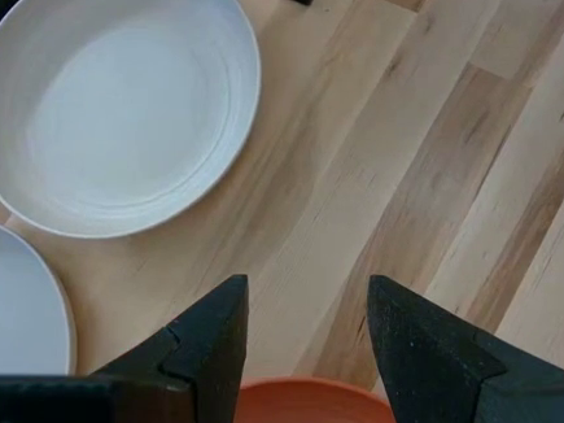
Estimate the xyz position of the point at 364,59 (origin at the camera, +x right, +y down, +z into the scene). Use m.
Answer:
(0.056, -0.103, 0.286)

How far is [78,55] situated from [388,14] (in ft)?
0.74

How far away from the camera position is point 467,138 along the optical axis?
0.27 metres

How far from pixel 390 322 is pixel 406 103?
218mm

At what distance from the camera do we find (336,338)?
249 mm

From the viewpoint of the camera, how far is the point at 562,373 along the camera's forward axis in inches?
2.43

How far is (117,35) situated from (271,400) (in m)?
0.27

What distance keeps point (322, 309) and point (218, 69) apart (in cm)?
17.5

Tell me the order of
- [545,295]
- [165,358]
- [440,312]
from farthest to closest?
[545,295] > [440,312] > [165,358]

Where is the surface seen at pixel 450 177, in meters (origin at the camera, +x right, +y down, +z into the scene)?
(0.104, -0.021, 0.262)

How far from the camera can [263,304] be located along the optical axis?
258mm

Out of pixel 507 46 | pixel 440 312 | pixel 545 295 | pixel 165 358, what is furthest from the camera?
pixel 507 46

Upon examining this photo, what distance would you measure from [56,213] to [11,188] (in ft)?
0.11

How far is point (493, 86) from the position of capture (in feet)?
0.89

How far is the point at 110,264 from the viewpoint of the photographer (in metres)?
0.28

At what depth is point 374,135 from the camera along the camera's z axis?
27.4 cm

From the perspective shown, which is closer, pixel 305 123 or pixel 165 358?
pixel 165 358

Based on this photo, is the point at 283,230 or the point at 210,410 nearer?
the point at 210,410

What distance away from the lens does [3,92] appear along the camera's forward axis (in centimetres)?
29.2

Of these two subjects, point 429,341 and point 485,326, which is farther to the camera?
point 485,326

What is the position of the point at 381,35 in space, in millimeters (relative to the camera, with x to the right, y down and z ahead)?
(68, -119, 288)

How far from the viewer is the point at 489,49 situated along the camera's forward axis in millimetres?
277

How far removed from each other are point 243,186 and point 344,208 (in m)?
0.07
